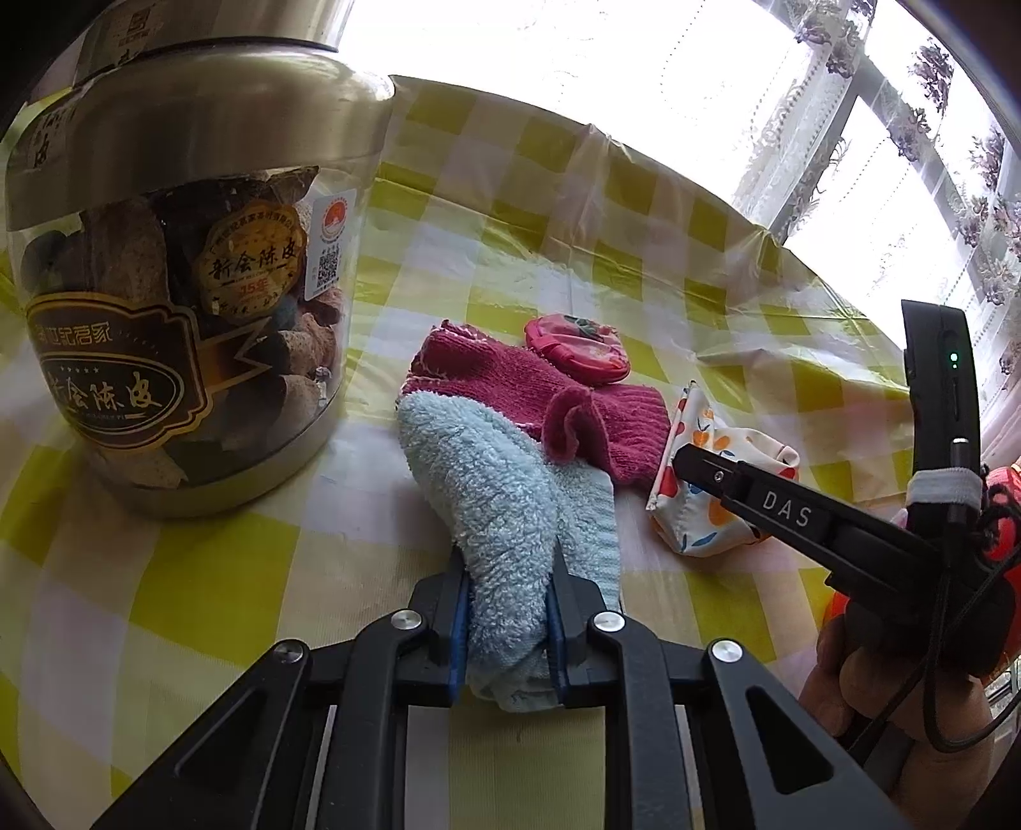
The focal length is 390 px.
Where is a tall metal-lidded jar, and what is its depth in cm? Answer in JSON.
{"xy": [196, 361], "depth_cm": 7.2}
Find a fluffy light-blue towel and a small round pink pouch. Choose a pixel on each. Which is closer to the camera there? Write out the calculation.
Fluffy light-blue towel: pixel (505, 502), depth: about 9.9 cm
Small round pink pouch: pixel (586, 350), depth: about 23.6 cm
Compare the depths: 9.9 < 23.6
Closer: fluffy light-blue towel
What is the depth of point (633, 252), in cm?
36.3
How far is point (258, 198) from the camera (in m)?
0.060
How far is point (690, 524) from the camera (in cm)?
17.2
